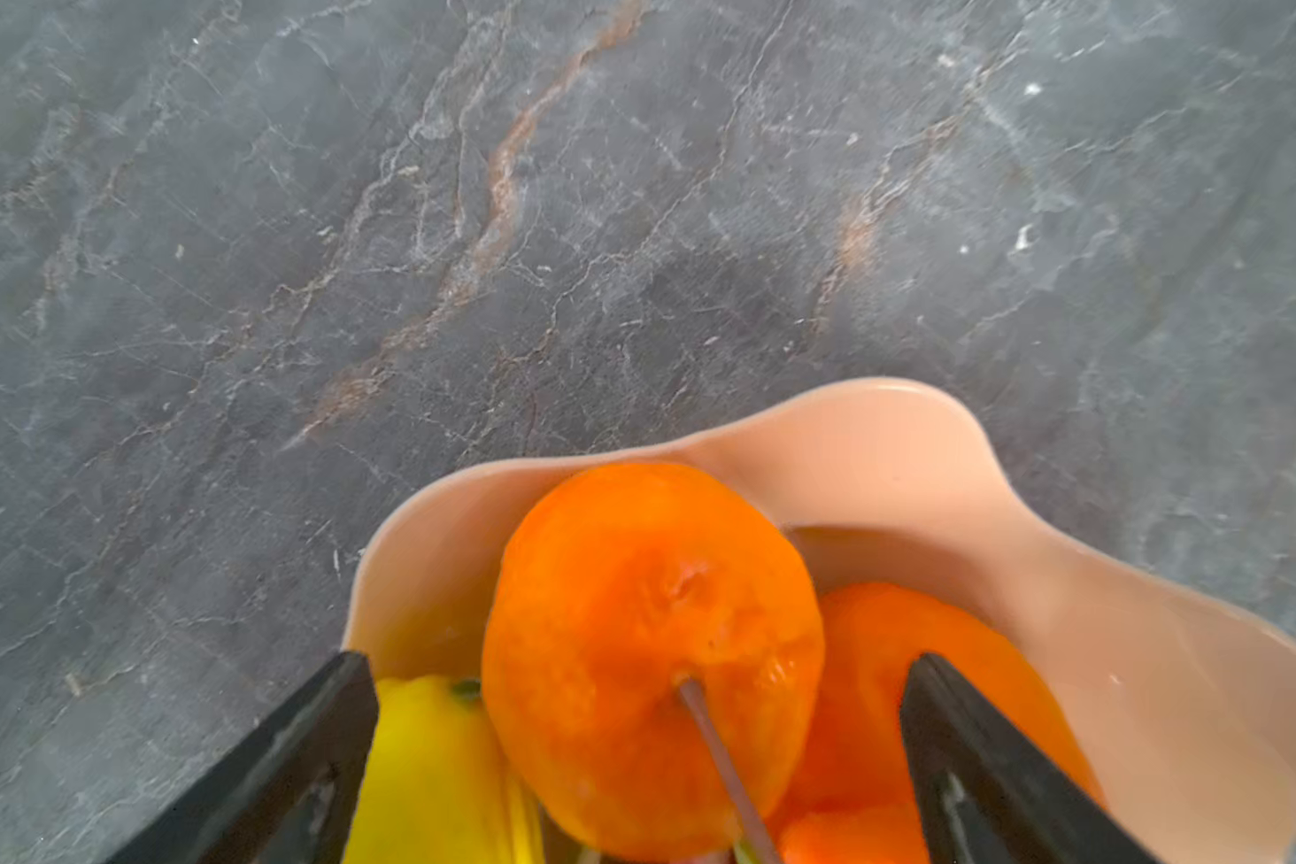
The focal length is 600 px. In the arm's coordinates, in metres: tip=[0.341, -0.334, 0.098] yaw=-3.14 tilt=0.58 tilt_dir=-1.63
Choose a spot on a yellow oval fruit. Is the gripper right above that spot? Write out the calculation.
Yellow oval fruit: at (435, 788)
Spot straight below the gripper: (625, 699)
Error right in the picture ≈ -0.031 m
Error up in the picture ≈ -0.016 m
Picture right, in the arm's axes = (cos(yaw), sin(yaw)) = (cos(-3.14), sin(-3.14)) = (-1.000, -0.002)
Picture up, in the arm's axes = (-sin(yaw), cos(yaw)) = (0.002, -1.000)
Move = error right · picture right + error up · picture up = -0.031 · (-1.000, -0.002) + (-0.016) · (0.002, -1.000) = (0.031, 0.016) m
Goal = tip + move = (0.341, -0.334) + (0.031, 0.016) = (0.372, -0.318) m
Distance to move = √(0.031² + 0.016²) = 0.035 m
Lined up (within 0.02 m)? 0.035 ≥ 0.02, so no
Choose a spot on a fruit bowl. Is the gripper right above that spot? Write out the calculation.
Fruit bowl: at (876, 438)
Spot straight below the gripper: (625, 699)
Error right in the picture ≈ 0.055 m
Error up in the picture ≈ 0.038 m
Picture right, in the arm's axes = (cos(yaw), sin(yaw)) = (cos(-3.14), sin(-3.14)) = (-1.000, -0.002)
Picture up, in the arm's axes = (-sin(yaw), cos(yaw)) = (0.002, -1.000)
Move = error right · picture right + error up · picture up = 0.055 · (-1.000, -0.002) + 0.038 · (0.002, -1.000) = (-0.055, -0.038) m
Goal = tip + move = (0.341, -0.334) + (-0.055, -0.038) = (0.286, -0.372) m
Distance to move = √((-0.055)² + (-0.038)²) = 0.067 m
Lined up (within 0.02 m)? 0.067 ≥ 0.02, so no
